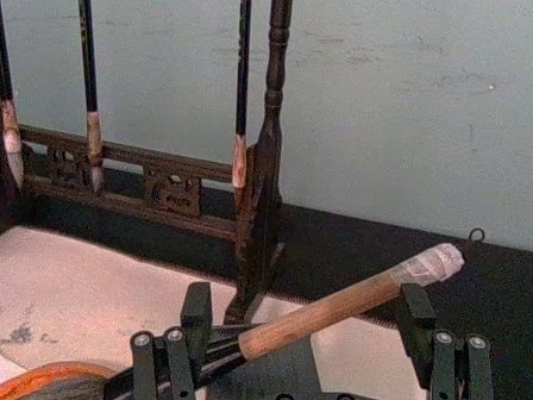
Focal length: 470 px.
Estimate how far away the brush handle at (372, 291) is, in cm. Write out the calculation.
Real size ≈ 11.7 cm
Edge pixels: (241, 348), (461, 253)
Apparent size = √((461 - 241)² + (348 - 253)²) = 240 px
Depth = focal length × real size / apparent size = 470 × 11.7 / 240 = 22.9 cm
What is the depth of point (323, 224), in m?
0.479
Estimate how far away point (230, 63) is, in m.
0.489
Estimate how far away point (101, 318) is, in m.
0.347
